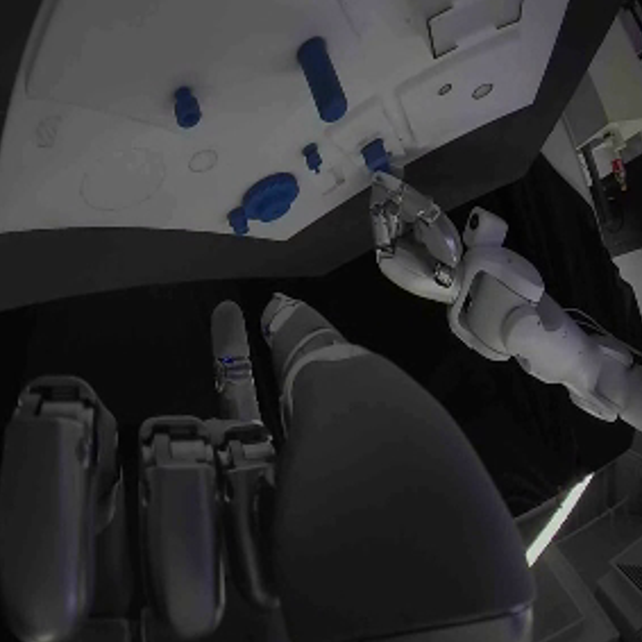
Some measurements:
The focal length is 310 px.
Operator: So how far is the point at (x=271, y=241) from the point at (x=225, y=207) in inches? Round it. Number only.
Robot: 7
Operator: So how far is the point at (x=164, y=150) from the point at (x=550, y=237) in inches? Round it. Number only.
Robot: 58
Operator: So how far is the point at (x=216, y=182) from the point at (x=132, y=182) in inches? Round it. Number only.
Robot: 3
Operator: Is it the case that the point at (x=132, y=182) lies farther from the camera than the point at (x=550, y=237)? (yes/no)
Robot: no
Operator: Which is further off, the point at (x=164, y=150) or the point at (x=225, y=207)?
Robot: point at (x=225, y=207)
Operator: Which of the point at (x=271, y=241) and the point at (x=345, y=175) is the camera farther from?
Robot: point at (x=271, y=241)
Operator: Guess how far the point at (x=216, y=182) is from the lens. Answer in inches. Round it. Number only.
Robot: 10
